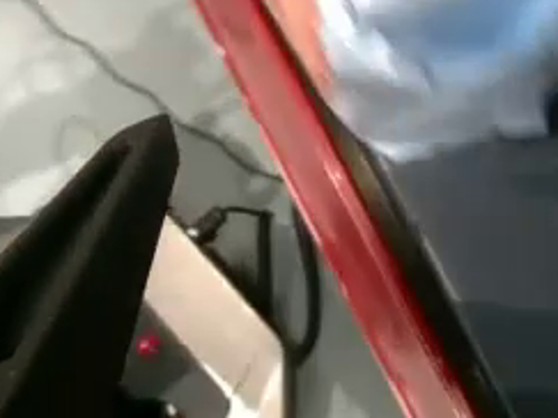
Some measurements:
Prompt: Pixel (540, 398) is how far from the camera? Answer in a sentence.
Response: The distance between the lens and pixel (540, 398) is 212mm.

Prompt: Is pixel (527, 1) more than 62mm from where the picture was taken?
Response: yes

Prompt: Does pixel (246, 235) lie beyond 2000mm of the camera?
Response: no

